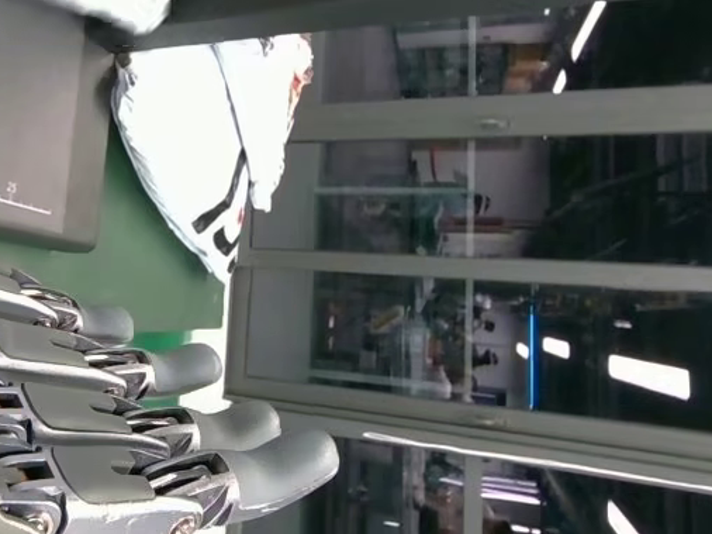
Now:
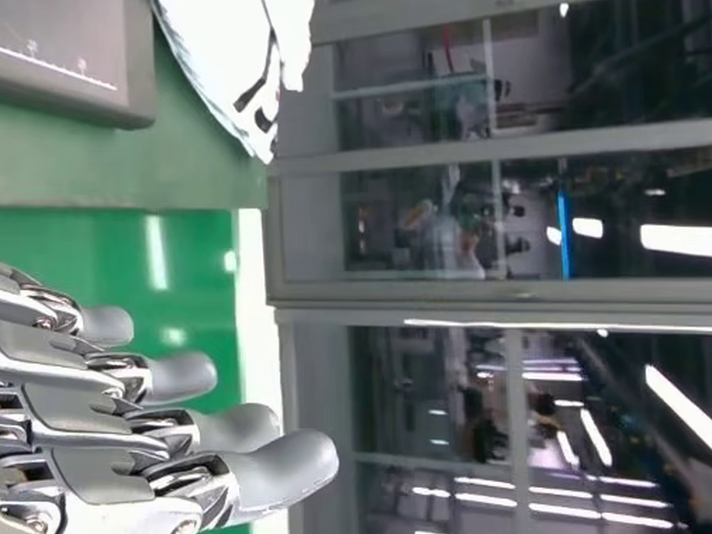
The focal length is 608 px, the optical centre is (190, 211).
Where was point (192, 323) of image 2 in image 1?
hidden
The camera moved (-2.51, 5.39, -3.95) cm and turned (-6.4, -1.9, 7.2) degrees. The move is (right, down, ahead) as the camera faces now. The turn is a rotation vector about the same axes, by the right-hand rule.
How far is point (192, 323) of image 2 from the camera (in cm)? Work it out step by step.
In image 1: hidden, so can't triangulate
Depth by eye ≈ 61.7 cm
